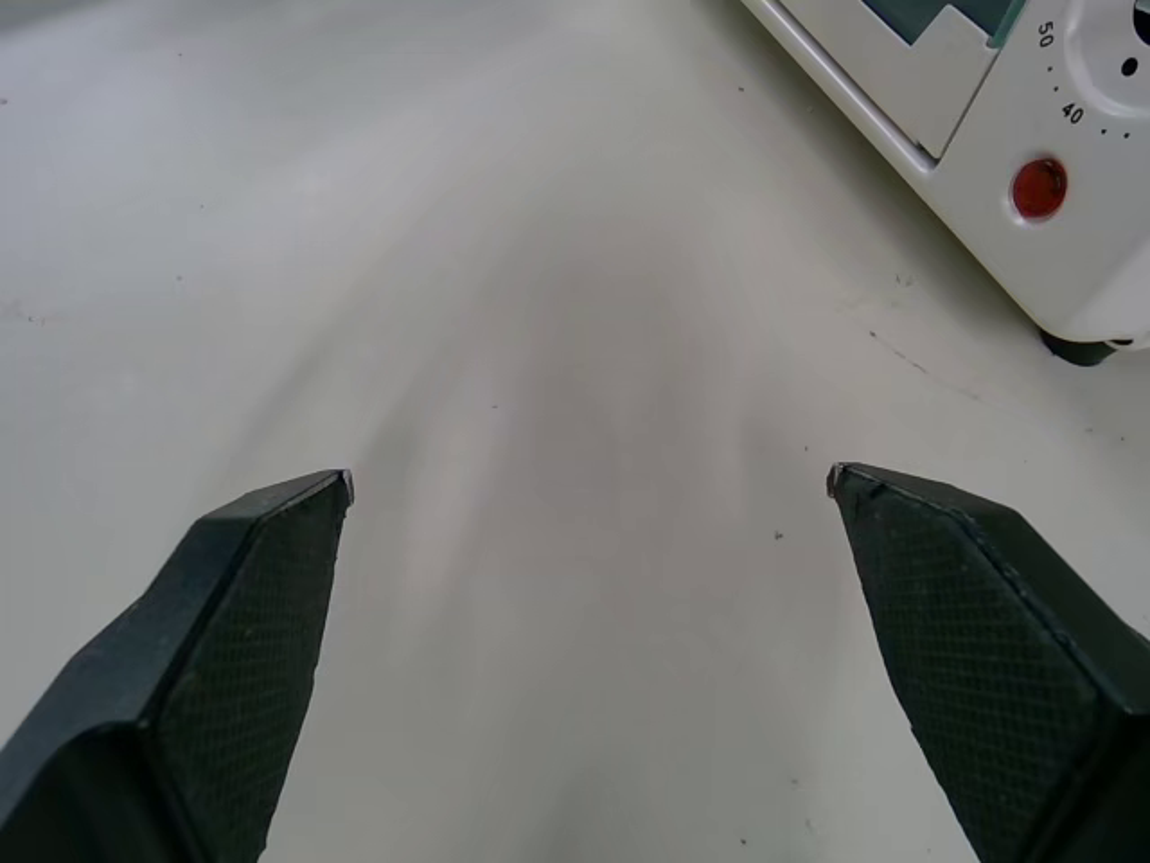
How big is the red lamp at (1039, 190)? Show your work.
Physical span ≈ 1.2 cm
Edges: (1039, 159), (1039, 220)
Span in pixels = 220 - 159 = 61 px
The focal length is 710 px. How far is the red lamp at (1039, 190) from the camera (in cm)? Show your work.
Distance from the camera = focal length · physical span / span in pixels = 710 · 1.2 / 61 = 14.0 cm
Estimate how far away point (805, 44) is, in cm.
18.4
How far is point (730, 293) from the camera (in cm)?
17.4
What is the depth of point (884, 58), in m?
0.166
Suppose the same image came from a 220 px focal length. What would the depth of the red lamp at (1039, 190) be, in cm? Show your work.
Distance from the camera = focal length · physical span / span in pixels = 220 · 1.2 / 61 = 4.3 cm
